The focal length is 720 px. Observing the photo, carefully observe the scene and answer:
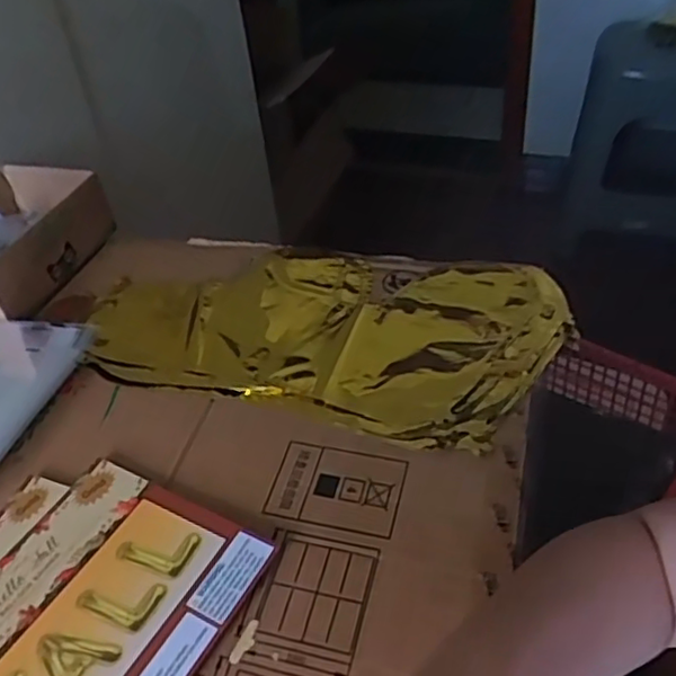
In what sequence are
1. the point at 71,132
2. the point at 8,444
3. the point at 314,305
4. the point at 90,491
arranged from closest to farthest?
the point at 90,491, the point at 8,444, the point at 314,305, the point at 71,132

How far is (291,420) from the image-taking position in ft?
1.88

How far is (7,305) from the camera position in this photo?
68.9 cm

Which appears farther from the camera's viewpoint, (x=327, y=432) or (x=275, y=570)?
(x=327, y=432)

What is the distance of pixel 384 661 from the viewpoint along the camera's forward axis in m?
0.43

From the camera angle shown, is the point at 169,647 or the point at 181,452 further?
the point at 181,452

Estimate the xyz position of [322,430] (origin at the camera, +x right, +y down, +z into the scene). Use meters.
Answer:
(-0.012, 0.073, 0.566)

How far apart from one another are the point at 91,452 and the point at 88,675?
0.18 meters

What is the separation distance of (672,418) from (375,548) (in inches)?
27.73

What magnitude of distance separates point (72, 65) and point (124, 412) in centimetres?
57.5

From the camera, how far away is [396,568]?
474 mm

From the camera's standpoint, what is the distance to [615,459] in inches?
34.00

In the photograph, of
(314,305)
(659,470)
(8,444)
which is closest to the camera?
(8,444)

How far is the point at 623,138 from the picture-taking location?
2.47 metres

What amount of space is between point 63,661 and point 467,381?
0.36 meters

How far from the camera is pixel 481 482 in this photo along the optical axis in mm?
522

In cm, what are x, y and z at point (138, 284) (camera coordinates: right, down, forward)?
(-20.4, -5.5, 73.6)

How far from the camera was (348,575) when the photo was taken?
47.0 centimetres

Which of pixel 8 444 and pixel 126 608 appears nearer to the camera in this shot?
pixel 126 608

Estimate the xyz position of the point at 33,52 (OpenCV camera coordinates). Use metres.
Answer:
(-0.389, -0.365, 0.920)

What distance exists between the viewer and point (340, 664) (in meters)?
0.43

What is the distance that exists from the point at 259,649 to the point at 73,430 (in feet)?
0.81

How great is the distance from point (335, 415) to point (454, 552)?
148 mm
